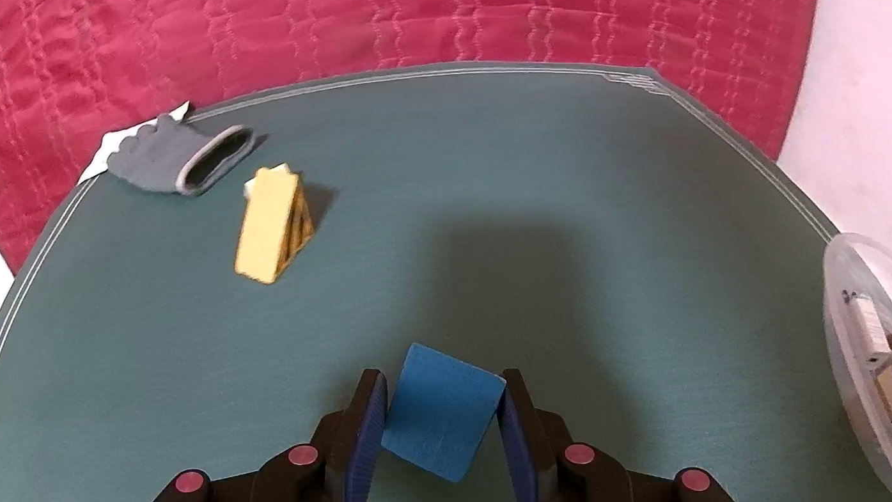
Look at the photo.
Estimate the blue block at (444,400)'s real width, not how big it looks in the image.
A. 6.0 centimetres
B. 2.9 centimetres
B
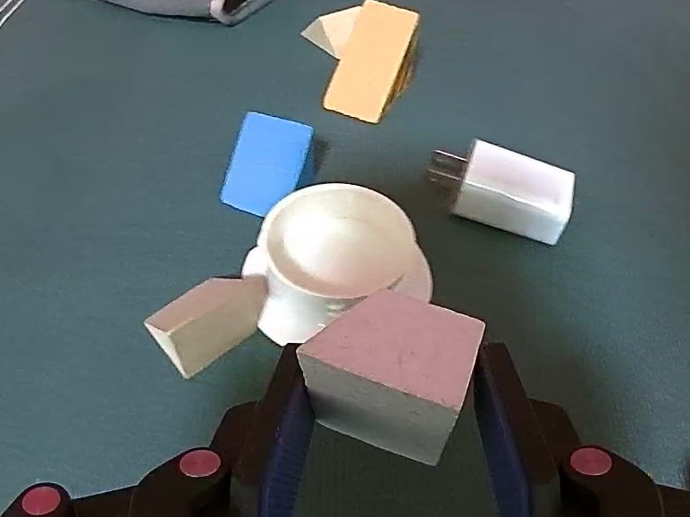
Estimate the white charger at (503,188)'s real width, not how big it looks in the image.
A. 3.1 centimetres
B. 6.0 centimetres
A
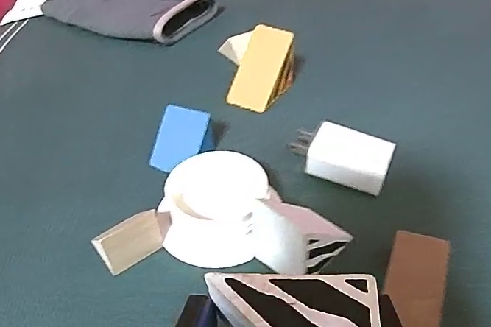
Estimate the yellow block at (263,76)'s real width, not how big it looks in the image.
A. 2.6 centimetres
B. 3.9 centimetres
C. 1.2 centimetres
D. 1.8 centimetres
B
